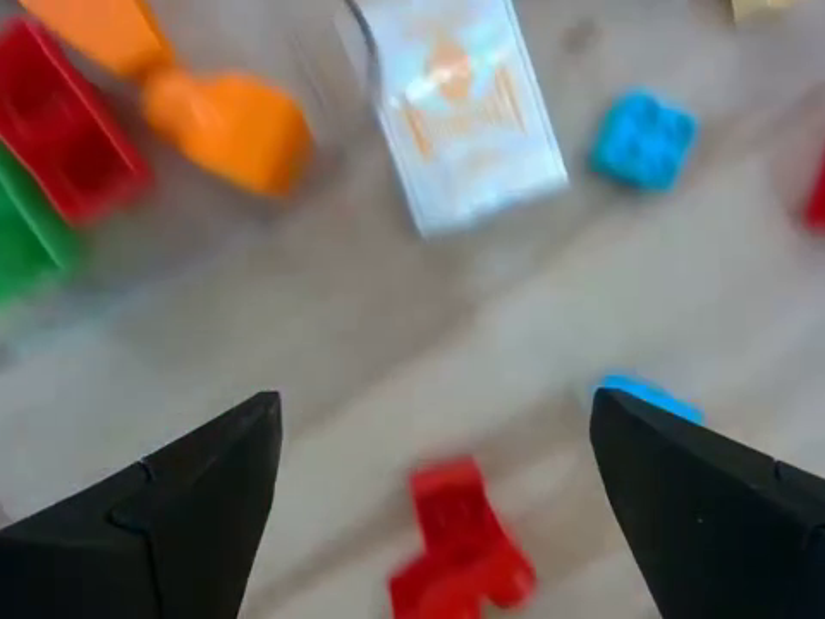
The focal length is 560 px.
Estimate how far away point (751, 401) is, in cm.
27.1
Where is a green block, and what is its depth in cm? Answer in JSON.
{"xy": [12, 246], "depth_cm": 19.9}
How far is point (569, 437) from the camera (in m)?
0.27
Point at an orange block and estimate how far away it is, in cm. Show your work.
Location: (226, 117)
Edges: (204, 167), (249, 77)
Span in the image = √((249 - 204)² + (167 - 77)²) = 101 px
Real span ≈ 3.2 cm
Distance from the camera = focal length · real span / span in the image = 560 · 3.2 / 101 = 17.7 cm
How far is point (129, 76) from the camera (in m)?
0.20
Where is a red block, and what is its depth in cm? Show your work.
Location: (35, 100)
Edges: (13, 151), (92, 88)
Span in the image = √((92 - 13)² + (151 - 88)²) = 101 px
Real span ≈ 3.5 cm
Distance from the camera = focal length · real span / span in the image = 560 · 3.5 / 101 = 19.4 cm
